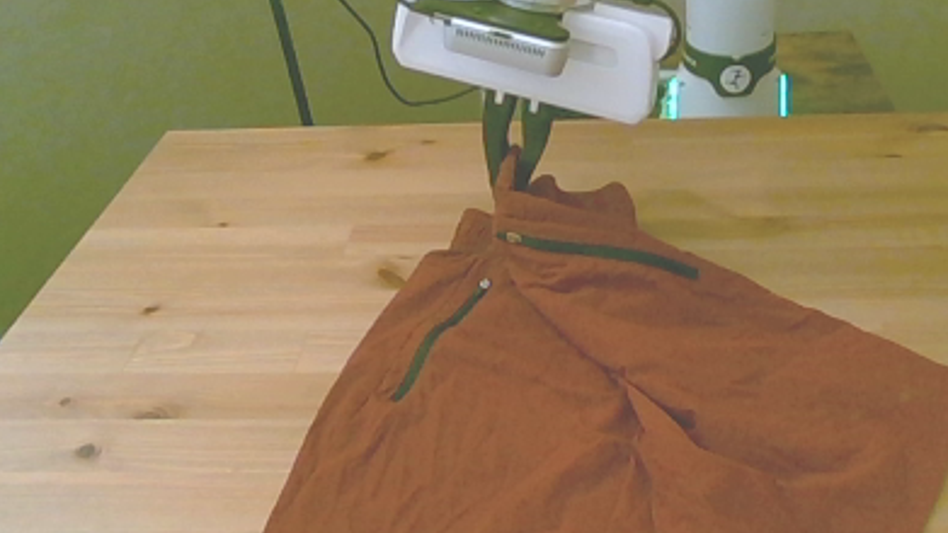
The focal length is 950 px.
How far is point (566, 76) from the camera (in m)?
0.690
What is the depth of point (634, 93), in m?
0.683
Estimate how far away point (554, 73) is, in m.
0.692
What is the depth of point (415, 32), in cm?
70.5
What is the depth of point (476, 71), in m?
0.706
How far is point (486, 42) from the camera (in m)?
0.695
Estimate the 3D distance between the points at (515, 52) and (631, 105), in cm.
9.3
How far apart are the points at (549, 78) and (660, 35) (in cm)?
8.7
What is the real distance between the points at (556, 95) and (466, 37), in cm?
7.8
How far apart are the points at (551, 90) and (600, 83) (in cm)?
3.8
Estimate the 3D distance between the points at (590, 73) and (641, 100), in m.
0.041
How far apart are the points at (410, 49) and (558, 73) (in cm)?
11.5
